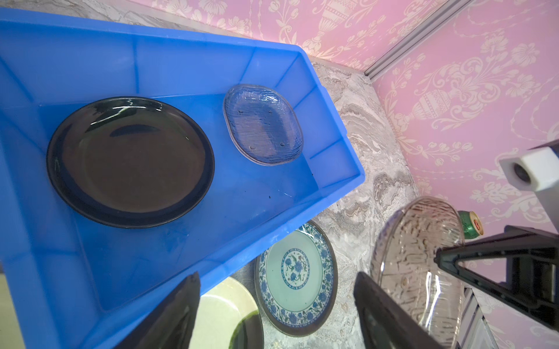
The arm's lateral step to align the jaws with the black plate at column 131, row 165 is 16 centimetres left.
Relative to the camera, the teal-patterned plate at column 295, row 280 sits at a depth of 30 centimetres.
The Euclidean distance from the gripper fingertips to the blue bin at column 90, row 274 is 20 centimetres.
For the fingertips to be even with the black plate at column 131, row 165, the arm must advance 14 centimetres.
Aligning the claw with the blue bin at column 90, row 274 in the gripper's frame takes 18 centimetres left and 8 centimetres down.
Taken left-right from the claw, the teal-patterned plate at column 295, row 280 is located 3 centimetres right.
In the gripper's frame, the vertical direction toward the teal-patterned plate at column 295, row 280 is down.
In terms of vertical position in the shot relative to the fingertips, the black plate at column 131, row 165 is further up.
